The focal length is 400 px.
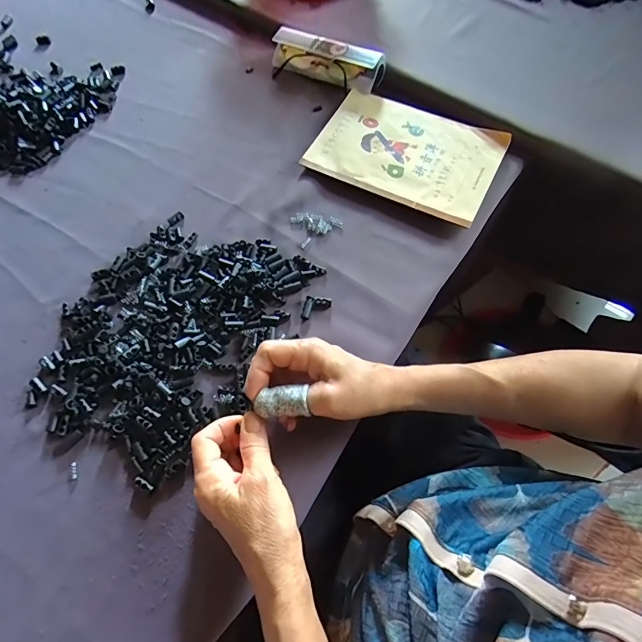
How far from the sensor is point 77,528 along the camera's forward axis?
329mm

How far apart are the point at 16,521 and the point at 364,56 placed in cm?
61.7

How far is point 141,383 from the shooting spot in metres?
0.366

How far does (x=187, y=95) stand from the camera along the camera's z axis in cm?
54.4

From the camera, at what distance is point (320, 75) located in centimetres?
55.2

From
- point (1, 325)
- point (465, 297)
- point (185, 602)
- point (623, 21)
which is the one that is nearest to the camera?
point (185, 602)

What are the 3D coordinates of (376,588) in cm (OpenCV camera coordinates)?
(4.0, 19.5, 29.3)

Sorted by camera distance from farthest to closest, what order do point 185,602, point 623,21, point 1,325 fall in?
point 623,21 → point 1,325 → point 185,602

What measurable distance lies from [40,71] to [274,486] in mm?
657

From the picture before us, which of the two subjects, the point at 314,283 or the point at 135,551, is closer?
the point at 135,551

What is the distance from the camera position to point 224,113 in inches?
20.76

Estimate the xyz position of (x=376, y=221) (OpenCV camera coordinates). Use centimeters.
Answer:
(6.2, -11.2, 45.4)

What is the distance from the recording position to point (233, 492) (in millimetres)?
275

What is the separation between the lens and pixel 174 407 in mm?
359

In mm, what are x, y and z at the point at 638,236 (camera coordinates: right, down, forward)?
(377, -100, 477)

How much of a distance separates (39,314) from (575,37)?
752 mm

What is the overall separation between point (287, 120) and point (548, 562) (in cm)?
52.8

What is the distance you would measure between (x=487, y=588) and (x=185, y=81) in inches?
25.64

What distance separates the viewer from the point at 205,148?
502 mm

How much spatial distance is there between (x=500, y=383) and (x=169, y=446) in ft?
0.931

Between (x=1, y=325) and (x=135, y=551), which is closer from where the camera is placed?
(x=135, y=551)

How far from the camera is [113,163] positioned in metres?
0.496

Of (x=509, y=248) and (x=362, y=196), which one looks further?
(x=509, y=248)
